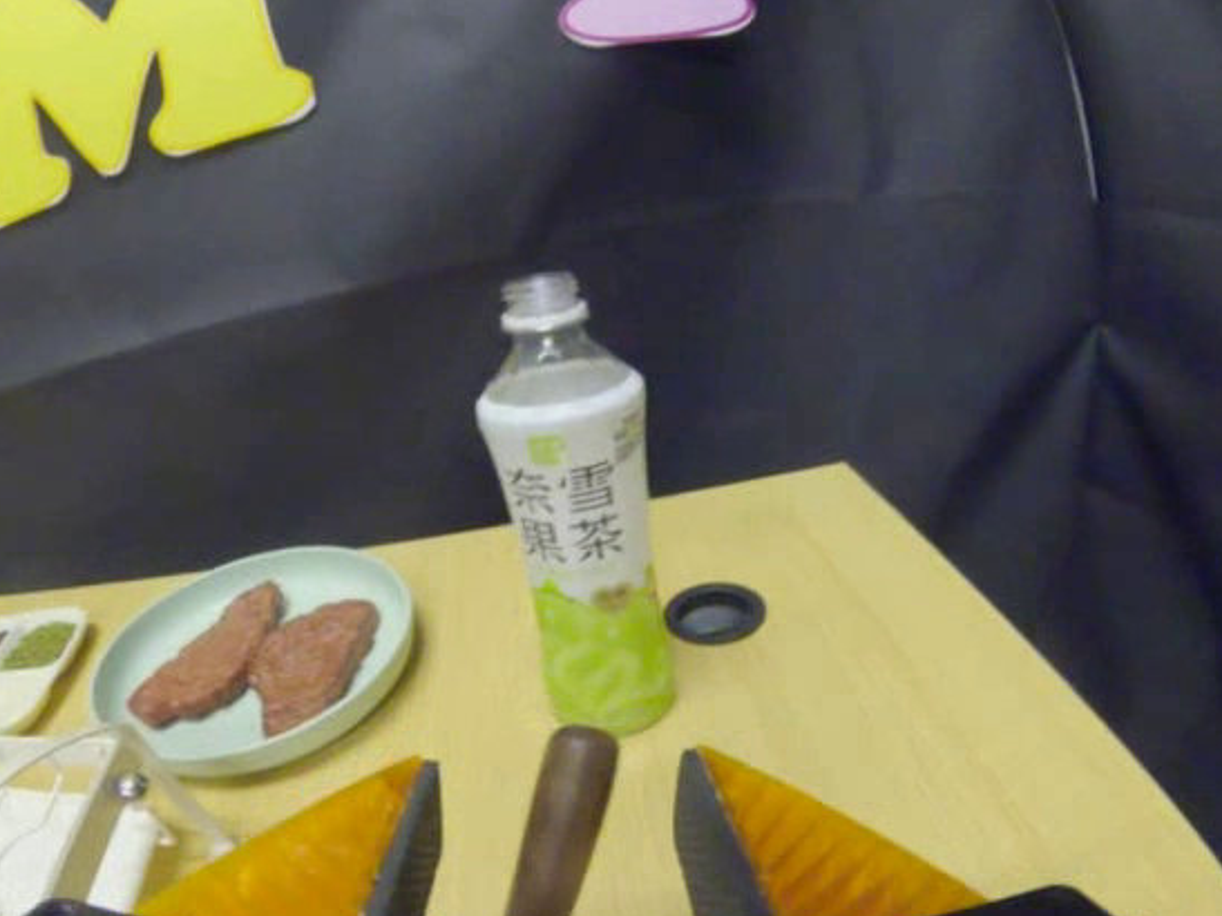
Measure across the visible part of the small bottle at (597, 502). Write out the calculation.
Actual span ~ 4.8 cm
Edge pixels: (509, 511), (649, 497)
Span in the image = sqrt((649 - 509)**2 + (511 - 497)**2) = 141 px
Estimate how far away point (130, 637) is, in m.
0.388
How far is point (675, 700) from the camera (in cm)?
31.0
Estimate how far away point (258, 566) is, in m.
0.461
